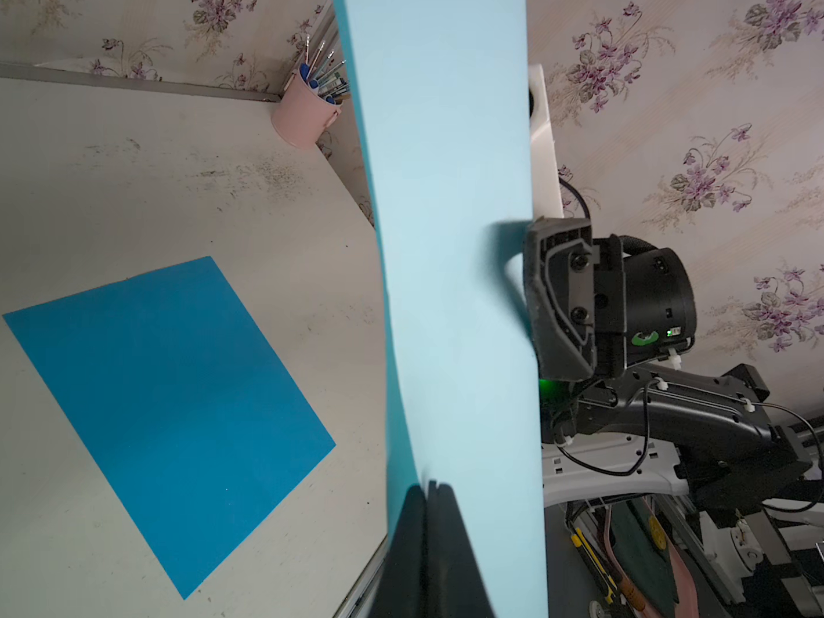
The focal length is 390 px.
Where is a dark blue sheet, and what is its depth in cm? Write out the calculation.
Location: (171, 409)
Opposite edges: (107, 284), (260, 523)
Size in pixels = √((260 − 107)² + (523 − 284)²) = 284 px
Actual size ≈ 29.9 cm
Depth = focal length × actual size / size in pixels = 390 × 29.9 / 284 = 41.1 cm
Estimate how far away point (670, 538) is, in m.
1.058
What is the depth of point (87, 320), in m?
0.407
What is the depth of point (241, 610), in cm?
37.6
